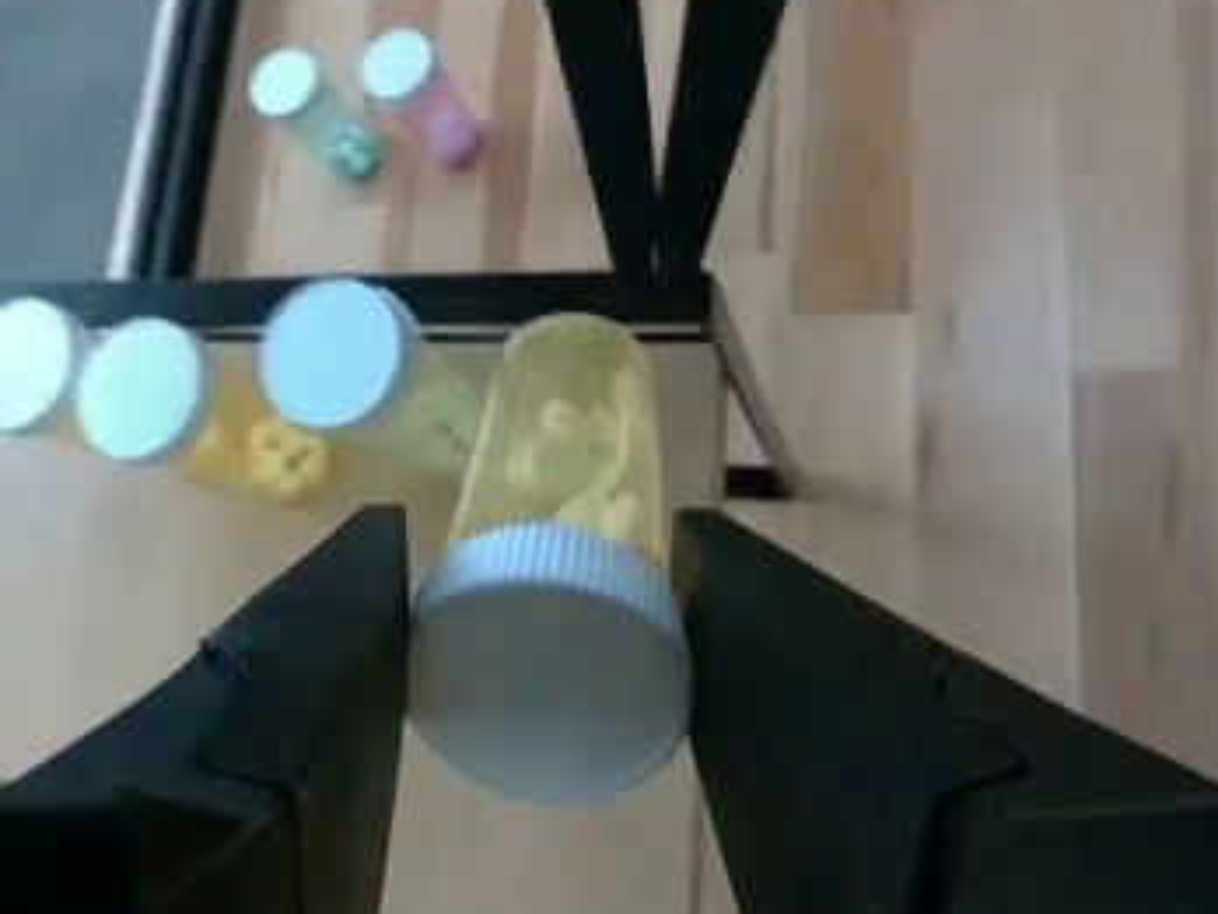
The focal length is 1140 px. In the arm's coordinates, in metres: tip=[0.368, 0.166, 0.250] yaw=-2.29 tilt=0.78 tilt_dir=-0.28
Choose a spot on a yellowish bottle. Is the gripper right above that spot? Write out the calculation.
Yellowish bottle: at (544, 621)
Going straight down, the gripper lands at: (559, 563)
Offset right in the image ≈ 0.004 m
Offset up in the image ≈ -0.007 m
Image right, in the arm's axes = (cos(yaw), sin(yaw)) = (cos(-2.29), sin(-2.29)) = (-0.659, -0.752)
Image up, in the arm's axes = (-sin(yaw), cos(yaw)) = (0.752, -0.659)
Move = offset right × image right + offset up × image up = 0.004 × (-0.659, -0.752) + (-0.007) × (0.752, -0.659) = (-0.008, 0.002) m
New position = tip + move = (0.368, 0.166) + (-0.008, 0.002) = (0.360, 0.168) m
Length of the move = √((-0.008)² + 0.002²) = 0.008 m
Lined up (within 0.02 m)? 0.008 < 0.02, so yes
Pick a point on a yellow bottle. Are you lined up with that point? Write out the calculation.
Yellow bottle: at (358, 379)
Going straight down, the gripper lands at: (559, 563)
Offset right in the image ≈ -0.050 m
Offset up in the image ≈ 0.042 m
Image right, in the arm's axes = (cos(yaw), sin(yaw)) = (cos(-2.29), sin(-2.29)) = (-0.659, -0.752)
Image up, in the arm's axes = (-sin(yaw), cos(yaw)) = (0.752, -0.659)
Move = offset right × image right + offset up × image up = -0.050 × (-0.659, -0.752) + 0.042 × (0.752, -0.659) = (0.065, 0.010) m
New position = tip + move = (0.368, 0.166) + (0.065, 0.010) = (0.433, 0.176) m
Length of the move = √(0.065² + 0.010²) = 0.066 m
Lined up (within 0.02 m)? 0.066 ≥ 0.02, so no
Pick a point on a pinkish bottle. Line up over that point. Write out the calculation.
Pinkish bottle: at (404, 78)
Going straight down, the gripper lands at: (559, 563)
Offset right in the image ≈ -0.111 m
Offset up in the image ≈ 0.201 m
Image right, in the arm's axes = (cos(yaw), sin(yaw)) = (cos(-2.29), sin(-2.29)) = (-0.659, -0.752)
Image up, in the arm's axes = (-sin(yaw), cos(yaw)) = (0.752, -0.659)
Move = offset right × image right + offset up × image up = -0.111 × (-0.659, -0.752) + 0.201 × (0.752, -0.659) = (0.224, -0.049) m
New position = tip + move = (0.368, 0.166) + (0.224, -0.049) = (0.592, 0.117) m
Length of the move = √(0.224² + (-0.049)²) = 0.229 m
Lined up before the move (within 0.02 m)? 0.229 ≥ 0.02, so no
